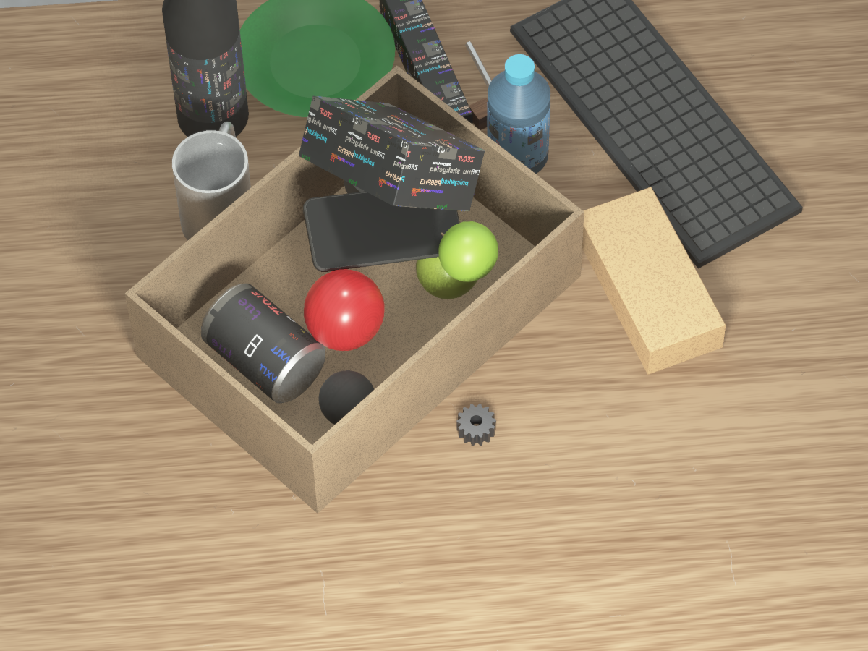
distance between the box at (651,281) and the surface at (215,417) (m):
0.46
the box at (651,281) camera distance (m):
3.09
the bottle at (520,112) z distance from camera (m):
3.12
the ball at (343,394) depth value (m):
3.02
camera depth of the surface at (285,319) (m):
3.05
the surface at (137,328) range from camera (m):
3.05
